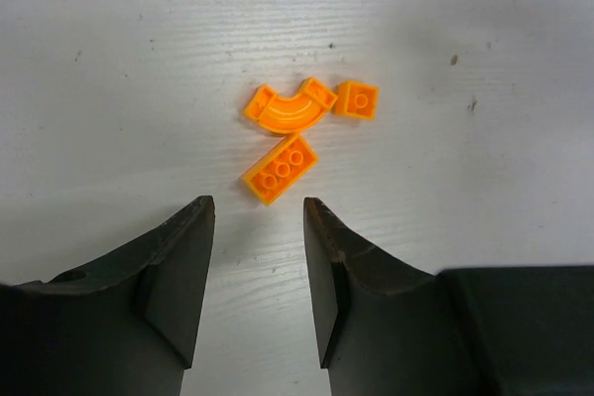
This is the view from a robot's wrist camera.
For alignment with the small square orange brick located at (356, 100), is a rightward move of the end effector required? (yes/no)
yes
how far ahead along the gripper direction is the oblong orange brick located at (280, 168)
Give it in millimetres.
25 mm
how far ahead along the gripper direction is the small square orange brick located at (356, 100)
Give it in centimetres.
5.5 cm
